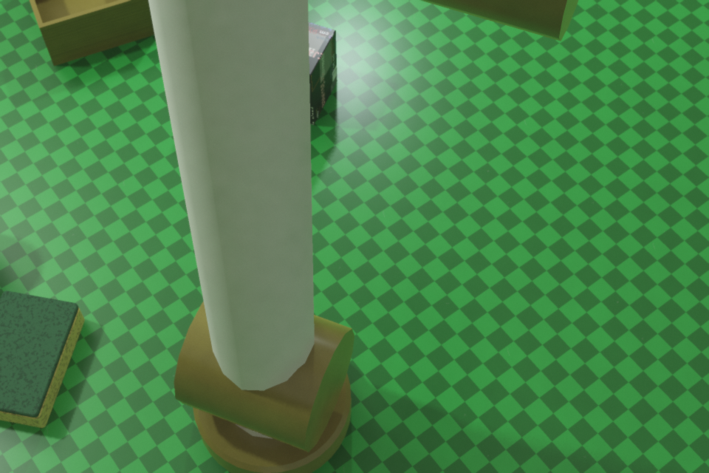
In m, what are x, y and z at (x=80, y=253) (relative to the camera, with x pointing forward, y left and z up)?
(1.000, 0.261, -0.016)

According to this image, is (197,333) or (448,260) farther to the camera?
(448,260)

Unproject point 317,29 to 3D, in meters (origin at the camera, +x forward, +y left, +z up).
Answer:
(1.038, 0.036, 0.204)

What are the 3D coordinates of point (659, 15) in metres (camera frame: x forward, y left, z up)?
(1.153, -0.335, 0.242)

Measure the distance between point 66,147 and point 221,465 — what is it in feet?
1.25

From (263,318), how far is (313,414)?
0.12 m

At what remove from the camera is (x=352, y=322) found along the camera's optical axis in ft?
3.15

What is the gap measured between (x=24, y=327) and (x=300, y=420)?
0.29 m

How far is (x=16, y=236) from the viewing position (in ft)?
3.31

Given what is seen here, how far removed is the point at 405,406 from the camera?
0.92 metres

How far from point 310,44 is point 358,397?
1.147 feet

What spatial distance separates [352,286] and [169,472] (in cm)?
23.7

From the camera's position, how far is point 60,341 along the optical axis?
0.92 m

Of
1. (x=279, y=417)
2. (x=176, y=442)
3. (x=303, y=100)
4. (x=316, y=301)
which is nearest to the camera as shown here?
(x=303, y=100)

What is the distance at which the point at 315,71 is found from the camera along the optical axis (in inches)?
40.16

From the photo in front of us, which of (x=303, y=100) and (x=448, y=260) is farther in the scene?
(x=448, y=260)

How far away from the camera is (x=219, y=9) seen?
474 millimetres

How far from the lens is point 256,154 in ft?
1.84

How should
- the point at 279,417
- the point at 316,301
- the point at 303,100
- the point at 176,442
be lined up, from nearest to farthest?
the point at 303,100 < the point at 279,417 < the point at 176,442 < the point at 316,301

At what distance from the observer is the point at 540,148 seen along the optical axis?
1061 mm

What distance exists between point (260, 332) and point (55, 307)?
29.9 centimetres

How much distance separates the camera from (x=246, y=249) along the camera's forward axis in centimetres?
63.2
